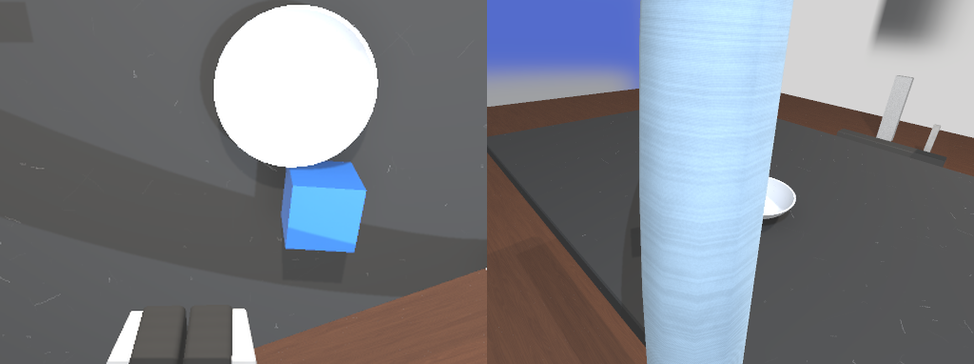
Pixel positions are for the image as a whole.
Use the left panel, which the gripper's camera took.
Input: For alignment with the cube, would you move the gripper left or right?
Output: right
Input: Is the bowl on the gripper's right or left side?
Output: right
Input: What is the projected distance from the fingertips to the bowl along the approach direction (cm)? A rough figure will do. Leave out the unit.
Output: 31
